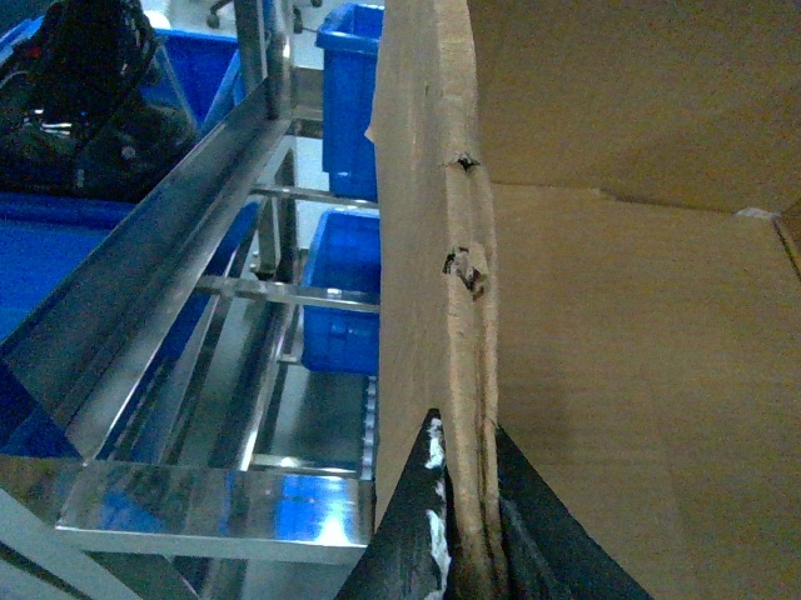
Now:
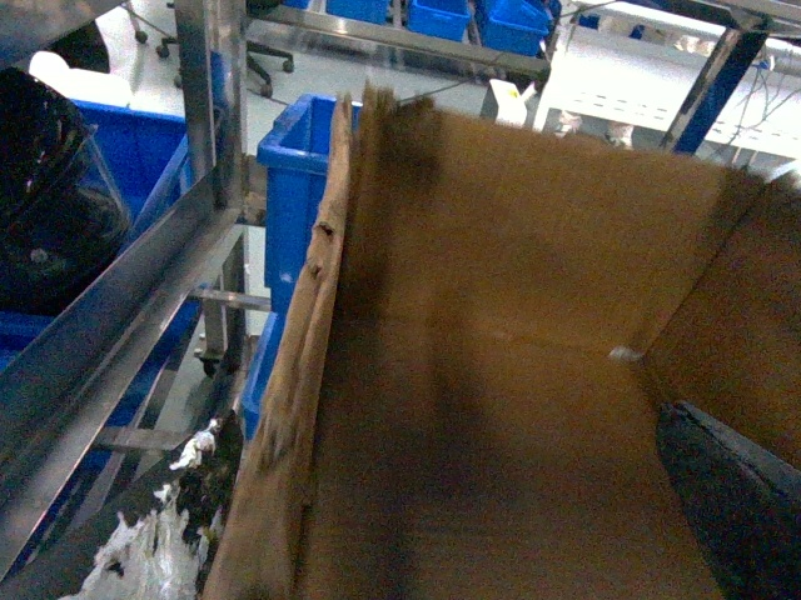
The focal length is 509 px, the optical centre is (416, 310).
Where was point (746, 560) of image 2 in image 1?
on the gripper
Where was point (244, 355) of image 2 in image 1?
[294, 270]
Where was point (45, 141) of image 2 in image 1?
[126, 49]
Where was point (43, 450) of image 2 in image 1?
[160, 285]
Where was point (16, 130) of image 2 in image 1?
[103, 39]
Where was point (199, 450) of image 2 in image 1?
on the gripper
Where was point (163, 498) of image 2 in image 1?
on the gripper
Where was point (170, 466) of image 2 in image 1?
on the gripper
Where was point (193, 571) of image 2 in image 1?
on the gripper
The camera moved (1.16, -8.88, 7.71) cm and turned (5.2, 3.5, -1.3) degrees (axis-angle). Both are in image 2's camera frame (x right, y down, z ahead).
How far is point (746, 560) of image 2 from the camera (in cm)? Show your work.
Same point in image 1: it moves with the camera, so can't triangulate
Estimated depth ~ 8.0 cm
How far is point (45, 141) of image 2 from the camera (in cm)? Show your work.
Same point in image 1: (126, 49)
Lens distortion: small
With the camera's turn undone = (126, 49) rotated by (-5.2, -3.5, 1.3) degrees = (102, 90)
Parallax in x = 102 - 45 = 57 px
Pixels from centre = 102 - 416 = -314 px
Depth = (focal length * move right - pixels from centre * move ahead) / parallax = (509 * 1.16 - (-314) * 7.71) / 57 = (590.44 - (-2420.94)) / 57 = 3011.38 / 57 = 52.8 cm
